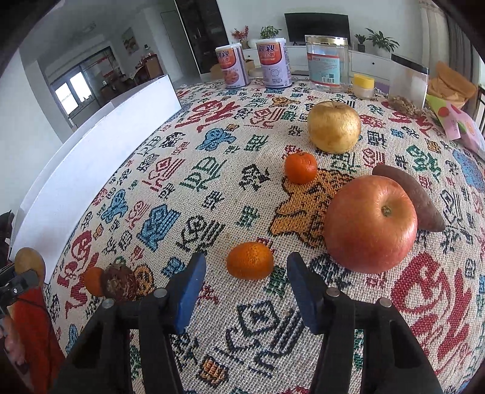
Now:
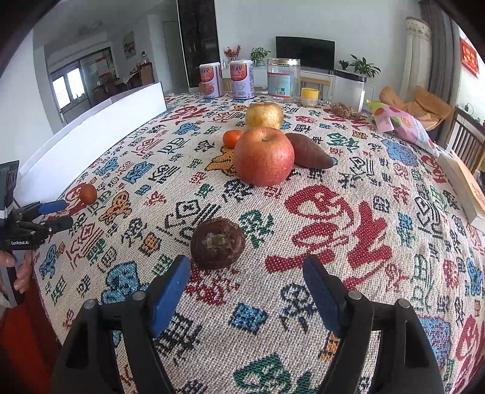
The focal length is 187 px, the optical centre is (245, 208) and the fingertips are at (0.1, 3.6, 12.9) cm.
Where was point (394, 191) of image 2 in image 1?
[481, 248]
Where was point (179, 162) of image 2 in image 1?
[220, 212]
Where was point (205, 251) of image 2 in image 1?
out of view
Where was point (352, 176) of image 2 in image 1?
[452, 235]
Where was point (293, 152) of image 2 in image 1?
[414, 224]
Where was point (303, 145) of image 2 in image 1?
[415, 197]
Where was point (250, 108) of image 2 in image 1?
[314, 113]
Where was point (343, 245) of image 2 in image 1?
[438, 338]
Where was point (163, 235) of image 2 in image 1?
[229, 362]
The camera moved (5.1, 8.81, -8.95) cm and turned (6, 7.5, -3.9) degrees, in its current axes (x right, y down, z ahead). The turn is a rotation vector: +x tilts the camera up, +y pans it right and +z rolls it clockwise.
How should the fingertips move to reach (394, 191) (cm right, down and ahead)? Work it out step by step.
In image 1: (481, 248)
Lens distortion: too large to triangulate
Depth ≈ 17.9 cm
Right of the camera ≈ 18.8 cm
Down from the camera ≈ -2.1 cm
Offset = (right, down, depth) − fingertips = (18.8, -2.1, 17.9) − (0.1, 3.6, 12.9) = (18.7, -5.7, 5.0) cm
Would the fingertips close on that exact spot? no
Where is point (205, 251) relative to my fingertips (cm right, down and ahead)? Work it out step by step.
In image 1: out of view, so can't triangulate
Depth ≈ 13.5 cm
Right of the camera = (x − centre x) × depth / focal length = (205 − 245) × 13.5 / 187 = -2.9 cm
Down from the camera = (y − centre y) × depth / focal length = (251 − 208) × 13.5 / 187 = 3.1 cm
Offset = (right, down, depth) − fingertips = (-2.9, 3.1, 13.5) − (0.1, 3.6, 12.9) = (-3.0, -0.5, 0.6) cm
Would the fingertips close on that exact spot? maybe
